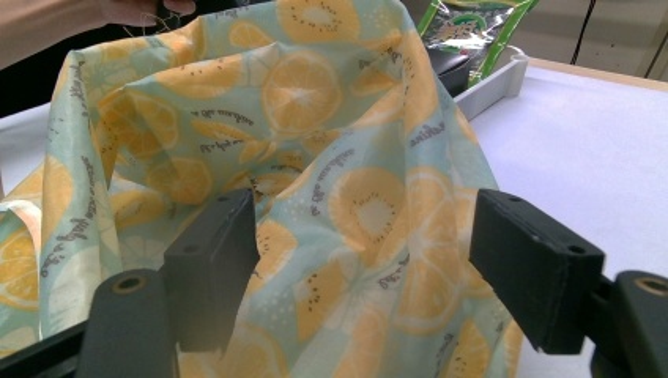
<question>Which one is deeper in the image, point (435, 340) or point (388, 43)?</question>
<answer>Point (388, 43).</answer>
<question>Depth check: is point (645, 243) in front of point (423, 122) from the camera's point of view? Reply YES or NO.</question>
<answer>NO.</answer>
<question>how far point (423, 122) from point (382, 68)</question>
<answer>6.8 cm.</answer>
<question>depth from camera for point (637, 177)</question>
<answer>23.9 cm.</answer>
